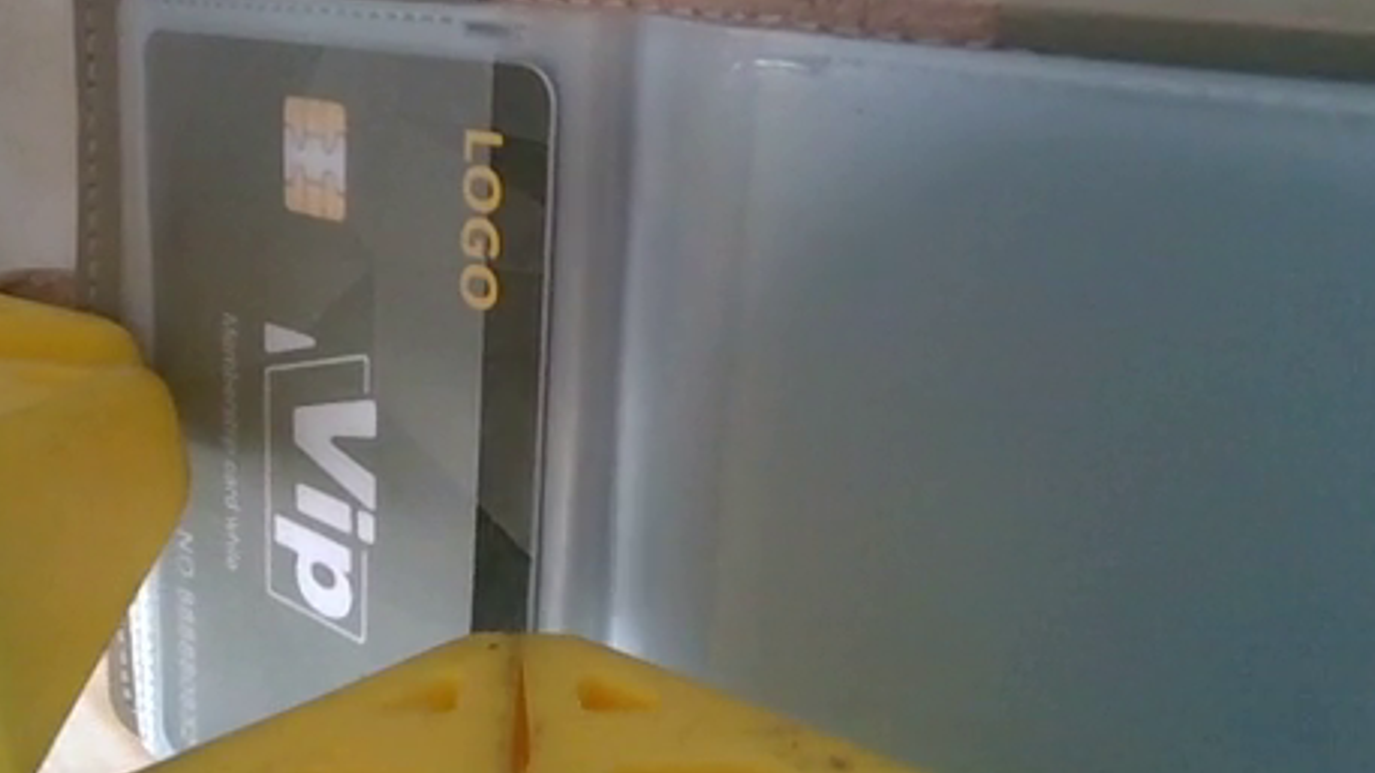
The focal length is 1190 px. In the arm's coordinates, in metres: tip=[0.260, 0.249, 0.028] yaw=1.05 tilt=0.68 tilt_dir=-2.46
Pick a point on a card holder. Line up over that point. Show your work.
Card holder: at (994, 368)
Where the gripper would land: (615, 620)
Offset right in the image: about 0.028 m
Offset up in the image: about 0.028 m
Image right, in the arm's axes = (cos(yaw), sin(yaw)) = (cos(1.05), sin(1.05)) = (0.498, 0.867)
Image up, in the arm's axes = (-sin(yaw), cos(yaw)) = (-0.867, 0.498)
Move = offset right * image right + offset up * image up = 0.028 * (0.498, 0.867) + 0.028 * (-0.867, 0.498) = (-0.010, 0.038) m
New position = tip + move = (0.260, 0.249) + (-0.010, 0.038) = (0.250, 0.287) m
Distance to move = sqrt((-0.010)^2 + 0.038^2) = 0.039 m
Lined up already (within 0.02 m)? 0.039 >= 0.02, so no
